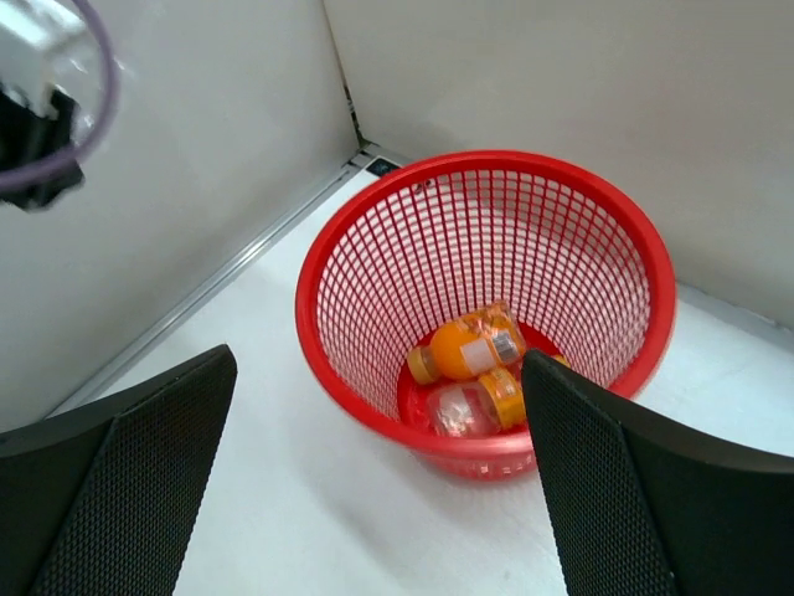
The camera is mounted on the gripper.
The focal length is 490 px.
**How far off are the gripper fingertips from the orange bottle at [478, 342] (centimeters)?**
33.8 centimeters

